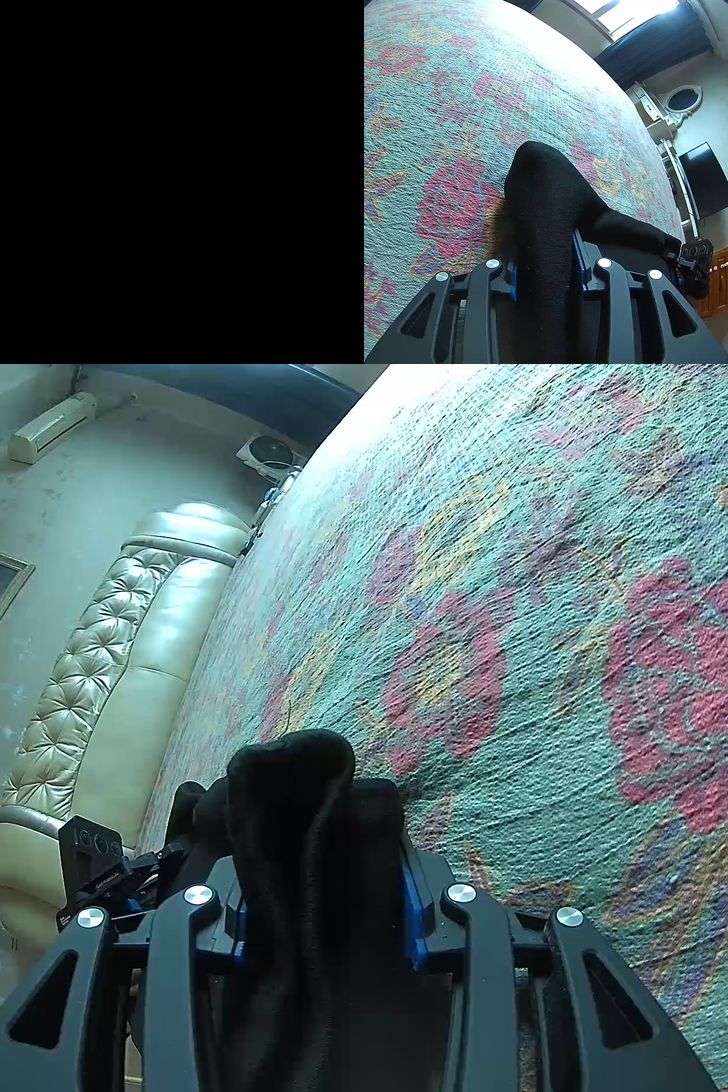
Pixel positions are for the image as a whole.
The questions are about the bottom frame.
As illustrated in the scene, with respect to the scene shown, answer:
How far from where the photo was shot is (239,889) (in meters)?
0.09

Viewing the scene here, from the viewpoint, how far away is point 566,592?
3.71 inches

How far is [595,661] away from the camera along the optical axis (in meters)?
0.08

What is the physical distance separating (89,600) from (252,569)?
103.4 centimetres

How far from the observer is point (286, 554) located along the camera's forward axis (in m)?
0.55

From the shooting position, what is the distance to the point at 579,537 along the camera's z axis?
3.67 inches

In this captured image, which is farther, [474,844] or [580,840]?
[474,844]

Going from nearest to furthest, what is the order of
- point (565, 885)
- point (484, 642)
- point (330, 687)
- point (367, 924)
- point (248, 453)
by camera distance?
1. point (565, 885)
2. point (367, 924)
3. point (484, 642)
4. point (330, 687)
5. point (248, 453)

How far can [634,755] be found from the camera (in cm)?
6.6

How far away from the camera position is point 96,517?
4.560 feet

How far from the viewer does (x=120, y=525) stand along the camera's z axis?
145.3cm

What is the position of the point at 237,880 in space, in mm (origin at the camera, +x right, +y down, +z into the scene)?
(-33, 40, 86)

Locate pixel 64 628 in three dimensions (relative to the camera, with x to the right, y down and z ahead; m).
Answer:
(-1.347, -0.465, 1.207)

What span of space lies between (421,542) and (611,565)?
0.393ft

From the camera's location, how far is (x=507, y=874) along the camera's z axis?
0.272 ft

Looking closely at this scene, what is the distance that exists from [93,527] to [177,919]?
7.383 ft

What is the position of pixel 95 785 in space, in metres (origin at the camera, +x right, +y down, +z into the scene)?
(-0.865, 0.185, 0.946)

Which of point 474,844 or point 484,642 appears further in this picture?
point 484,642

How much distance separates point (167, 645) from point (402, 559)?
1.28 metres

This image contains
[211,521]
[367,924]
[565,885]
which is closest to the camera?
[565,885]

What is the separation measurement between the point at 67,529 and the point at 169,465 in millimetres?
863

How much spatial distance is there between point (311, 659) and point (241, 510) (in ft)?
7.19

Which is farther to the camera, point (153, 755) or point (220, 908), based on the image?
point (153, 755)
